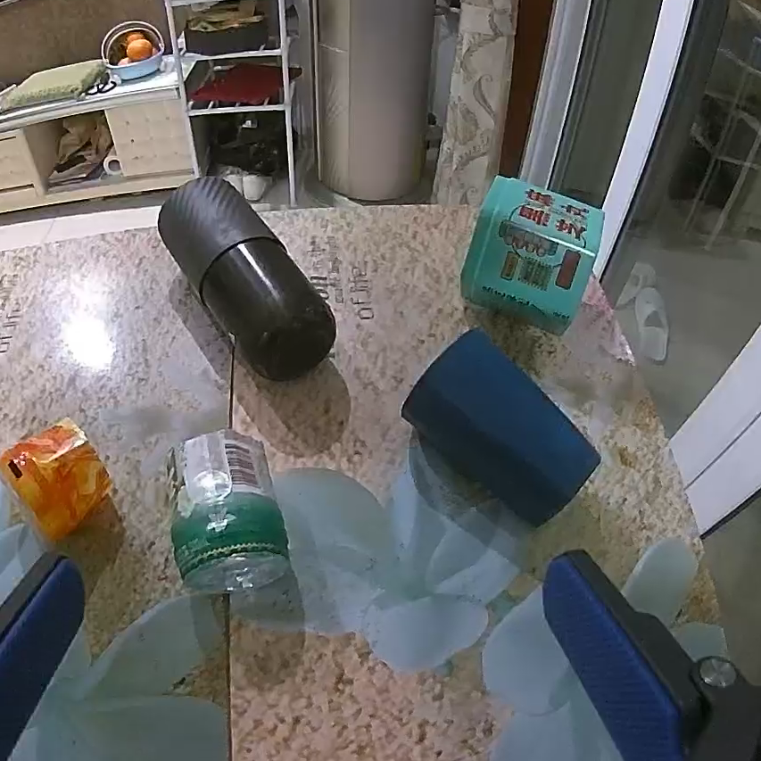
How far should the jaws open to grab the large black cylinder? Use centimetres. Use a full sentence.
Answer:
Measured across, the large black cylinder comes to 6.5 centimeters.
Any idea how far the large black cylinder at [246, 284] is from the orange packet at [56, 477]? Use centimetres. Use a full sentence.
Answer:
From the large black cylinder to the orange packet it is 15.9 centimeters.
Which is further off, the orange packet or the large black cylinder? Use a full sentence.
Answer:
Comparing the large black cylinder and the orange packet, the more distant object is the large black cylinder.
